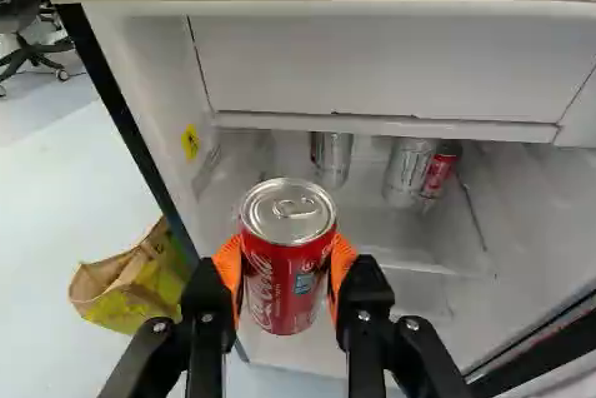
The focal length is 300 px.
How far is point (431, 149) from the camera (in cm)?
48.7
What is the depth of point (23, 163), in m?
1.346
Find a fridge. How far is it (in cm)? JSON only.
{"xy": [269, 39], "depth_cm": 23.9}
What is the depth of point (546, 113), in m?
0.255
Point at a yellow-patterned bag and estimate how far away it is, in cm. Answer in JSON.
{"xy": [119, 290], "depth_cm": 64.4}
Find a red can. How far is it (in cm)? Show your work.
Pixel: (289, 214)
Opposite edges: (245, 256), (326, 256)
Span in the image = 326 - 245 = 81 px
True span: about 4.6 cm
Depth = focal length * true span / span in the image = 300 * 4.6 / 81 = 17.0 cm
